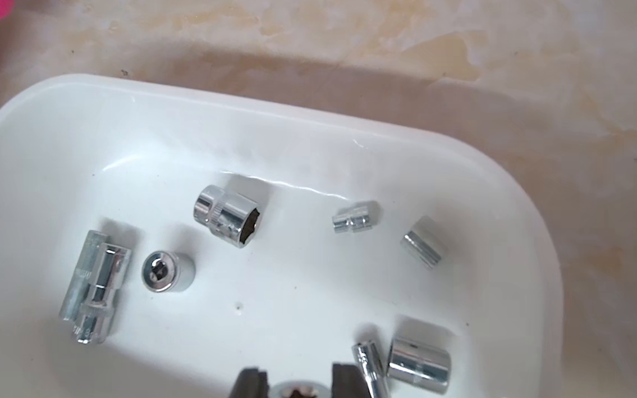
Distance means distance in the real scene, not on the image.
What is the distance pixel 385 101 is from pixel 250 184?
8.9cm

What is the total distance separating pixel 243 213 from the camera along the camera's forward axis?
195mm

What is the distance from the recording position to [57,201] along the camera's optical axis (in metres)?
0.21

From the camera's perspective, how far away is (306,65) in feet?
0.75

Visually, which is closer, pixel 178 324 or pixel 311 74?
pixel 178 324

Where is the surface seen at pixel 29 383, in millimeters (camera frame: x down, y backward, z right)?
(90, -194, -153)

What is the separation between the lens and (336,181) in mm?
201

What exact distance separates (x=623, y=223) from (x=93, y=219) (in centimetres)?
28.5

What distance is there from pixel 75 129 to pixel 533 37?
260 millimetres

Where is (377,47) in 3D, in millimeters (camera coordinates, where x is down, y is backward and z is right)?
(-85, -225, 35)

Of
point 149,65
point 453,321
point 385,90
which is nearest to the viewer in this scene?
point 453,321

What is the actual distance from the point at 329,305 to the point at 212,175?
94 millimetres

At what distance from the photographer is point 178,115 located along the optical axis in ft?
0.58

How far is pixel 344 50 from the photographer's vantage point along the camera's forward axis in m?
0.23

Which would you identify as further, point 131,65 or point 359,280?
point 131,65

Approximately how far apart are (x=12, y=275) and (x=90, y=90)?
106 millimetres

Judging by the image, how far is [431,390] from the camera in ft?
0.59

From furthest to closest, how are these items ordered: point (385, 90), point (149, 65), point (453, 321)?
point (149, 65)
point (385, 90)
point (453, 321)

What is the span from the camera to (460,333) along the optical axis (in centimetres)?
18.4

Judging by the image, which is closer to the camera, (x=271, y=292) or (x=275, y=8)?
(x=271, y=292)

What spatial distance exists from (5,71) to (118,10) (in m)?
0.09

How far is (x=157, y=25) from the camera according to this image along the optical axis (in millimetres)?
246

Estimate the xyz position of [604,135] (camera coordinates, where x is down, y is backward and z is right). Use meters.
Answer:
(-0.031, -0.202, 0.146)
